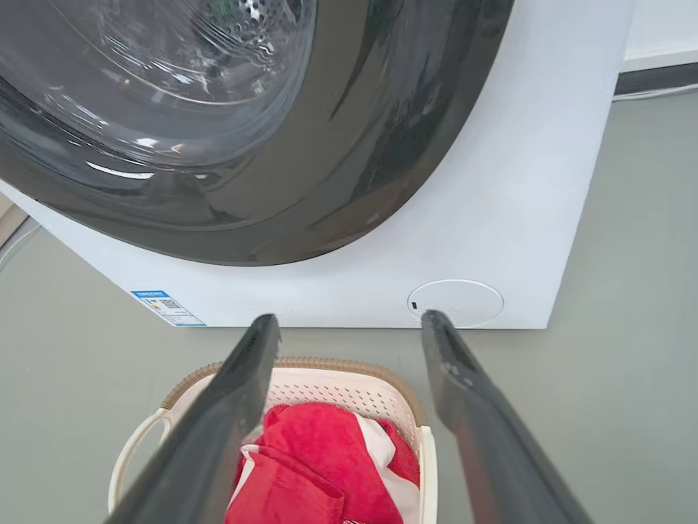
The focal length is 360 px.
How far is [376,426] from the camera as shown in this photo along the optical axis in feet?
1.11

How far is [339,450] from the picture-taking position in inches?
13.13

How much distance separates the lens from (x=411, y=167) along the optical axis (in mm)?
210

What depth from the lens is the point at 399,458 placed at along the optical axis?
329mm

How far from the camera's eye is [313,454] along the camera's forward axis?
1.115 ft

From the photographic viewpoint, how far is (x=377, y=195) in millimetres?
231

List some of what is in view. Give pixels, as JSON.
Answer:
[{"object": "basket", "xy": [329, 385]}]

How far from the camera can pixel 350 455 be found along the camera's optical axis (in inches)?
12.87

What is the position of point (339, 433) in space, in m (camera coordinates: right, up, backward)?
(-0.008, -0.167, -0.343)

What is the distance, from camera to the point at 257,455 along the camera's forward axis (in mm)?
342
